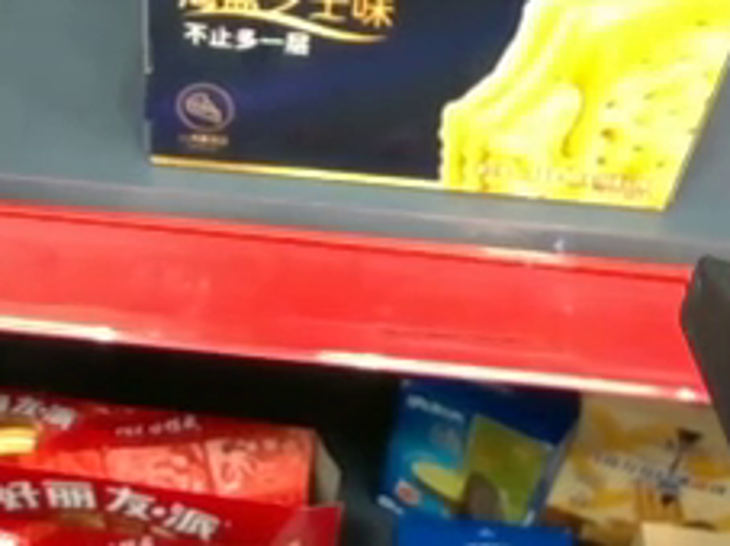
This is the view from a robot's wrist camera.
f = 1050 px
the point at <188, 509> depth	49.4cm.
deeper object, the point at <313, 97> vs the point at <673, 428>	The point at <673, 428>.
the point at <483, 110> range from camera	27.2cm.
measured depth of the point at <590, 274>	27.9cm.
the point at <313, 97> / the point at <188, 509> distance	28.3cm.
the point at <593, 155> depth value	28.2cm.
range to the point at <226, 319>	27.6cm.
